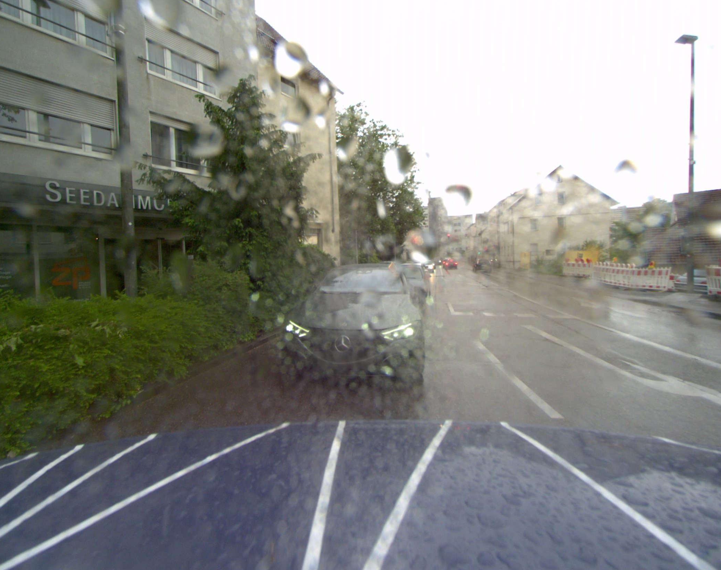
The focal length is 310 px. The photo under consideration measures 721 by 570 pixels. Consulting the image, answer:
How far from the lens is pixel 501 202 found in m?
46.9

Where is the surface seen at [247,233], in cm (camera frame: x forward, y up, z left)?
(689, 117, 258)

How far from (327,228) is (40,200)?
12.4 m

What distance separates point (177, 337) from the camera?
13.7ft

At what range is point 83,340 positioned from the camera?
3.22 m

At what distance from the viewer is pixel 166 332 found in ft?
13.5

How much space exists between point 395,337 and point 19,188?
8.53 meters

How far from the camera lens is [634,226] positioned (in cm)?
6773

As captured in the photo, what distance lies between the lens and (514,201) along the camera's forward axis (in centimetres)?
4017

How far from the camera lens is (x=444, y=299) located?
13.6 metres

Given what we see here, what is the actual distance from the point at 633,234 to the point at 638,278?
67915 mm

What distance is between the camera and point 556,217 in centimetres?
3692

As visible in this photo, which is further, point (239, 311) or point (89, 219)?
point (89, 219)

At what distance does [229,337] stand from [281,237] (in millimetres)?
2732

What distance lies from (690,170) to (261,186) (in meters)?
16.4

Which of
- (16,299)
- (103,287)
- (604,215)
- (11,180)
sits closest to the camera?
(11,180)

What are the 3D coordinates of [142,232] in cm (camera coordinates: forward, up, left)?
(1049, 182, 768)

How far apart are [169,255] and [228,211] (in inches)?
444

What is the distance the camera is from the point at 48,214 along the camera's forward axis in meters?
6.67

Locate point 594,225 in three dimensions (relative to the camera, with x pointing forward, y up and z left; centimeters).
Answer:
(3618, 665, -2583)

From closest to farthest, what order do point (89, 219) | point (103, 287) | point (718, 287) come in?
point (89, 219), point (103, 287), point (718, 287)

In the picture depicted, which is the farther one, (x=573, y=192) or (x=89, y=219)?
(x=573, y=192)

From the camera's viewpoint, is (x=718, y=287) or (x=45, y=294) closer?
(x=45, y=294)
